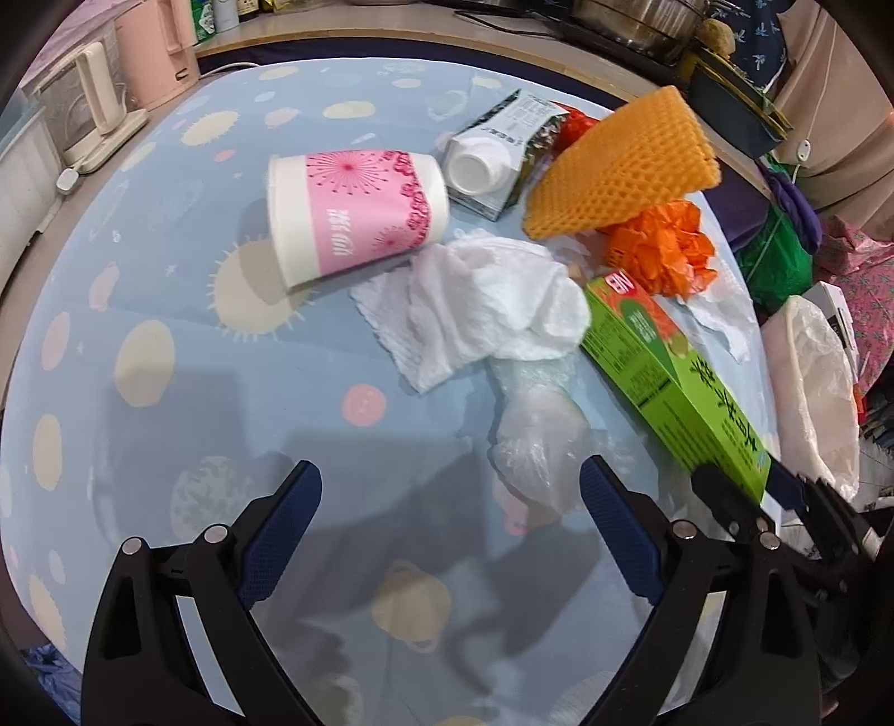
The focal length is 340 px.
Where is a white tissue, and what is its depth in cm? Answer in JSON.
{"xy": [480, 301], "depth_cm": 12.7}
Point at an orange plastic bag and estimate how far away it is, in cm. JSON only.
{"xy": [665, 251], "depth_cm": 15.3}
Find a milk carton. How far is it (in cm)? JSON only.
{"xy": [491, 162], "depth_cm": 16.2}
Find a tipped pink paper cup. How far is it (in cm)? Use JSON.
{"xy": [357, 212], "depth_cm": 13.7}
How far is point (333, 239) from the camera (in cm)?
13.5
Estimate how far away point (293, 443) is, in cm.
13.7
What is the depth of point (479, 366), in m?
0.164
